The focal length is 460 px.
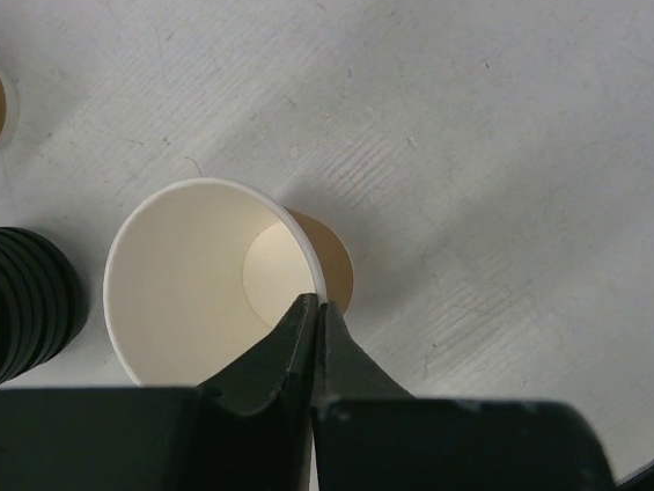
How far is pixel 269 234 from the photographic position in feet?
0.786

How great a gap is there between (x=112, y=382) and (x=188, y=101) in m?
0.186

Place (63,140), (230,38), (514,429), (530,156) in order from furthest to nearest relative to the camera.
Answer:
(63,140)
(230,38)
(530,156)
(514,429)

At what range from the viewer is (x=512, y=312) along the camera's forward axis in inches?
9.63

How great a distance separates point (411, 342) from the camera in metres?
0.256

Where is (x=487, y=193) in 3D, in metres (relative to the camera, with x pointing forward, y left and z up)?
(0.241, -0.086, 0.027)

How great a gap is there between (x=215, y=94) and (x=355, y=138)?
3.38 inches

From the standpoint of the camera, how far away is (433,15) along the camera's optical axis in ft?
0.783

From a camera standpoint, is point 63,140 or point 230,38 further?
point 63,140

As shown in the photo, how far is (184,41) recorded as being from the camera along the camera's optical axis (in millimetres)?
265

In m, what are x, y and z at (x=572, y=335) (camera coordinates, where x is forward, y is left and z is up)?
(0.240, -0.132, -0.048)

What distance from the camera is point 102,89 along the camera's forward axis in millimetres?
278

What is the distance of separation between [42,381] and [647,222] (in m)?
0.380

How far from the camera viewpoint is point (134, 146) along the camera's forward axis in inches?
10.92

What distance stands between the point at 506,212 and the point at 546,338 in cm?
7.2

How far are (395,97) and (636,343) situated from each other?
18.2 centimetres

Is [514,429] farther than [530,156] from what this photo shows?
No

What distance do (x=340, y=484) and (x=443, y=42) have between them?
0.250 metres

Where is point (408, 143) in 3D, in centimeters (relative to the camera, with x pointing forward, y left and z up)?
(24.7, -4.4, 5.5)

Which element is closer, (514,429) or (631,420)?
(514,429)

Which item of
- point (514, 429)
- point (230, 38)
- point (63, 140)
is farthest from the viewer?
point (63, 140)

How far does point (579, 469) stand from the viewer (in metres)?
0.029

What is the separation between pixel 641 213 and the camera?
0.228 meters
